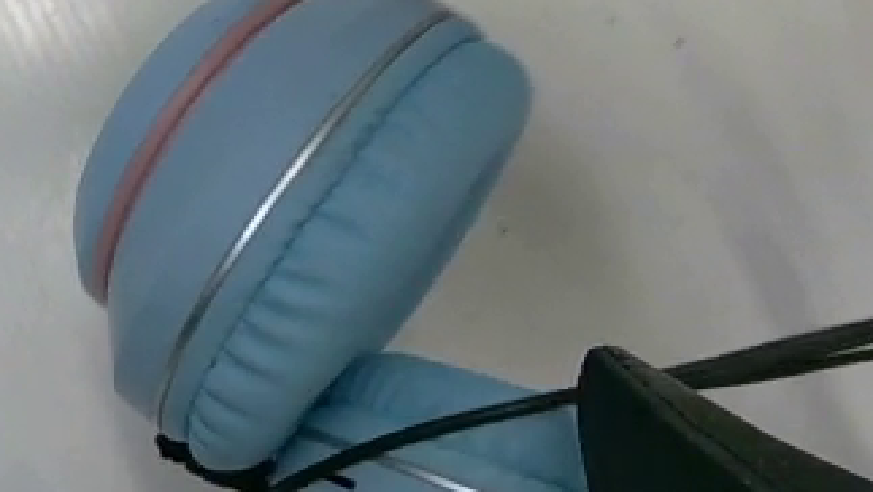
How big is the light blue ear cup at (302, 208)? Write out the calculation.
Physical size ~ 8.1 cm
Edge pixels: (154, 416), (445, 9)
Apparent size = sqrt((445 - 154)**2 + (416 - 9)**2) = 500 px
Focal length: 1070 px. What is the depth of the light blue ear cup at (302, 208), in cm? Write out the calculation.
Depth = focal length * physical size / apparent size = 1070 * 8.1 / 500 = 17.3 cm
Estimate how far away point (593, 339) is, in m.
0.326
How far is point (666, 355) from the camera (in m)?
0.329
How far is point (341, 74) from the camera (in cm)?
16.4
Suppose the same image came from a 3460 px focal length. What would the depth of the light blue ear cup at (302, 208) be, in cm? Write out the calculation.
Depth = focal length * physical size / apparent size = 3460 * 8.1 / 500 = 56.1 cm
